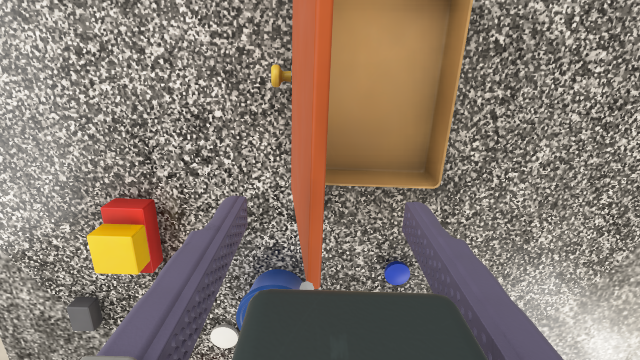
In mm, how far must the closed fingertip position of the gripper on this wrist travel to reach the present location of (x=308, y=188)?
17

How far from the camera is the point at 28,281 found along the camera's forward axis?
0.445 meters

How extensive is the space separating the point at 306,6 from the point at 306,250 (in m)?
0.136

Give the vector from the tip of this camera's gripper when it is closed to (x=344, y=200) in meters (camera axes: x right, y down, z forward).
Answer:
(0.028, 0.008, 0.238)

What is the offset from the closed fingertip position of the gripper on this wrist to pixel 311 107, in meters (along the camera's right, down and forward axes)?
(-0.007, -0.053, -0.011)

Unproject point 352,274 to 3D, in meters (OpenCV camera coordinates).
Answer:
(0.045, 0.130, 0.444)

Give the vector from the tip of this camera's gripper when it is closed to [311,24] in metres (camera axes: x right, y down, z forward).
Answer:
(-0.007, -0.091, -0.015)

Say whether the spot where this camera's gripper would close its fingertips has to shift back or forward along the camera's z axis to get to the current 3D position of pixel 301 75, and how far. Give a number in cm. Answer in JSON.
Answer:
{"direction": "forward", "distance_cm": 3.8}

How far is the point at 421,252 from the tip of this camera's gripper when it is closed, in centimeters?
5.2

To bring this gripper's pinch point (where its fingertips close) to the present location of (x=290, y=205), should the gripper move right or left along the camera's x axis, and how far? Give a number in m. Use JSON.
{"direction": "left", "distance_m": 0.040}

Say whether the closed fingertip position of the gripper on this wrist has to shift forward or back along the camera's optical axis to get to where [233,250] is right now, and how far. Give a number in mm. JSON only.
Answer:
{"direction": "back", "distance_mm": 27}

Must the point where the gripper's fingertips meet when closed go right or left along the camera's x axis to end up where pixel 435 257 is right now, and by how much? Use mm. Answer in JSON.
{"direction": "right", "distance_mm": 41}

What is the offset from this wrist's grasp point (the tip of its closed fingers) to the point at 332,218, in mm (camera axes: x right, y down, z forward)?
(13, 32, 246)

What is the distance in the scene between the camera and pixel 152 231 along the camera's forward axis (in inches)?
15.76

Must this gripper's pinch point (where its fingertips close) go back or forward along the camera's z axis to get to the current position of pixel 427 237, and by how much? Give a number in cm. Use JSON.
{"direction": "back", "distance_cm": 3.6}

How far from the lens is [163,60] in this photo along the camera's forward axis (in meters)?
0.348

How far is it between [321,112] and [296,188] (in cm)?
11.6

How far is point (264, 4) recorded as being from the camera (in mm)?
331

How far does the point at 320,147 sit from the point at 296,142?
98 millimetres

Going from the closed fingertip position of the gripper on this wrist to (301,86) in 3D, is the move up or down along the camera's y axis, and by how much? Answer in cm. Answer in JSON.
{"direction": "up", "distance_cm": 7.8}
